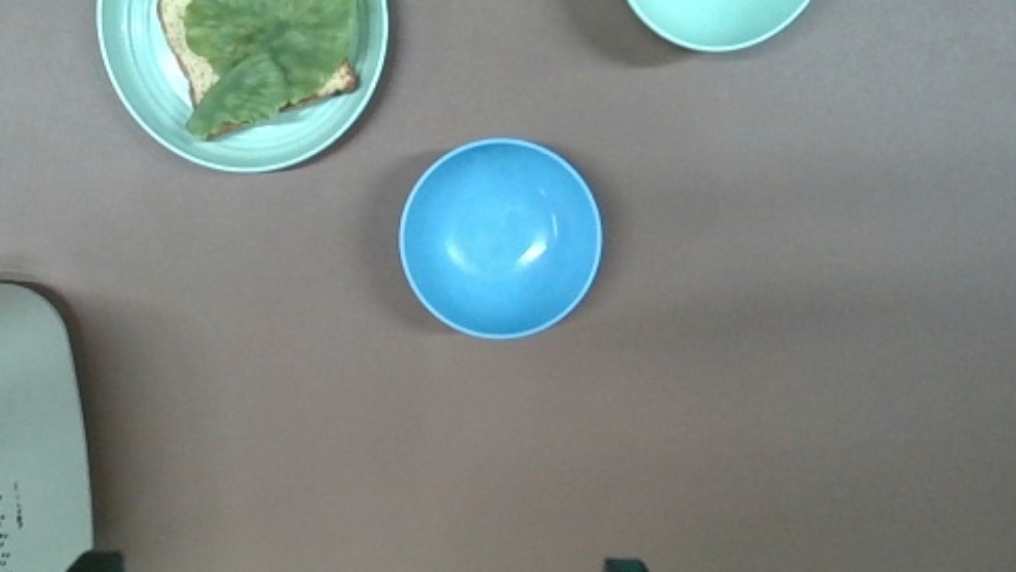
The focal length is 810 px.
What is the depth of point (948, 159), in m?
0.572
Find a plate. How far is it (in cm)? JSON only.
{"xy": [147, 78], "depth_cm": 56.6}
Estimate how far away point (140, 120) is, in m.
0.561
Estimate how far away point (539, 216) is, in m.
0.579
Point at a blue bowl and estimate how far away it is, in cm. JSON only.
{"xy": [499, 224], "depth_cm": 58.9}
